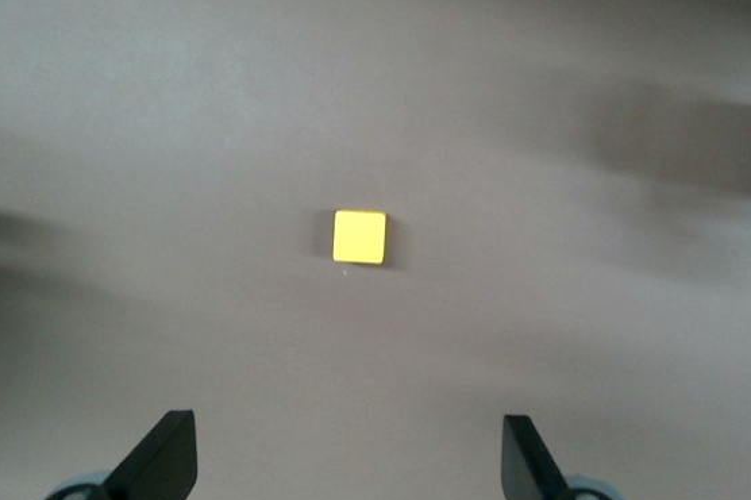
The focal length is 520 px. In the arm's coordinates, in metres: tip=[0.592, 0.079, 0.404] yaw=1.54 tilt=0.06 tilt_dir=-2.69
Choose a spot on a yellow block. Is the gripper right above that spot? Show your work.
Yellow block: pixel (359, 229)
Going straight down, the gripper lands at: (385, 268)
Error right in the picture ≈ -0.023 m
Error up in the picture ≈ 0.046 m
Picture right, in the arm's axes = (cos(yaw), sin(yaw)) = (cos(1.54), sin(1.54)) = (0.031, 1.000)
Picture up, in the arm's axes = (-sin(yaw), cos(yaw)) = (-1.000, 0.031)
Move = error right * picture right + error up * picture up = -0.023 * (0.031, 1.000) + 0.046 * (-1.000, 0.031) = (-0.047, -0.022) m
New position = tip + move = (0.592, 0.079) + (-0.047, -0.022) = (0.545, 0.057) m
Length of the move = sqrt((-0.047)^2 + (-0.022)^2) = 0.052 m
Lined up (within 0.02 m)? 0.052 >= 0.02, so no
